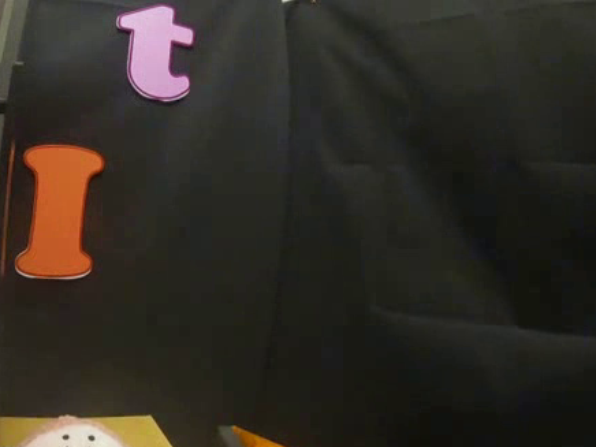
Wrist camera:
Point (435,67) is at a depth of 96.5 cm.
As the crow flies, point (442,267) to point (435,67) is 50.7 cm.
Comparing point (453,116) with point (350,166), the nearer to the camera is point (453,116).
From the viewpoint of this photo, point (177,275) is 93.6 cm away.
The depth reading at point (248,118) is 106.3 cm.
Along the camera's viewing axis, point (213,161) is 99.8 cm out.
